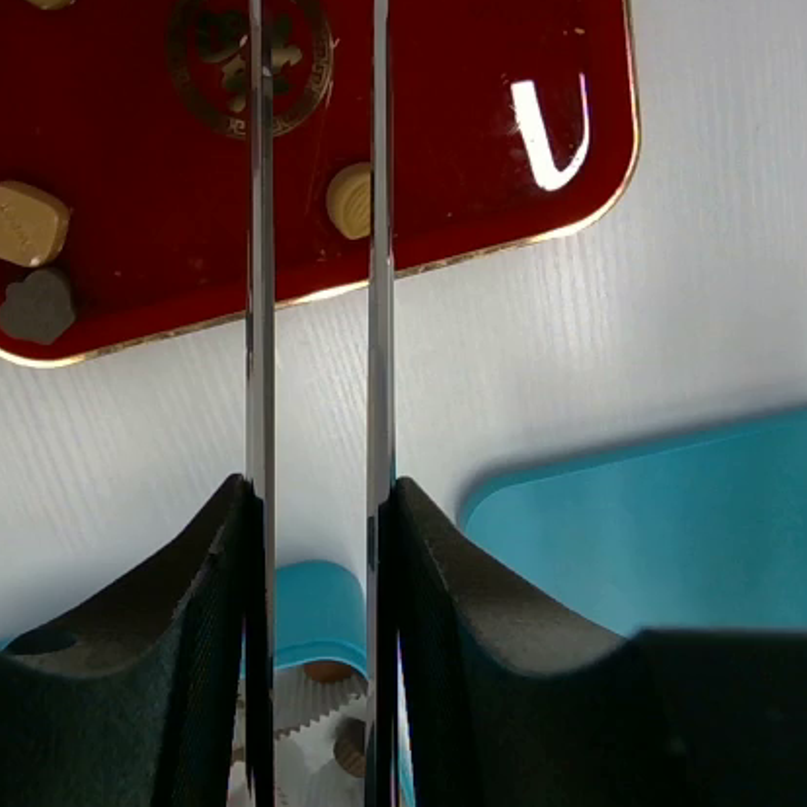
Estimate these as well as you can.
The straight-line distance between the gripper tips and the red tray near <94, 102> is 17.8 centimetres.
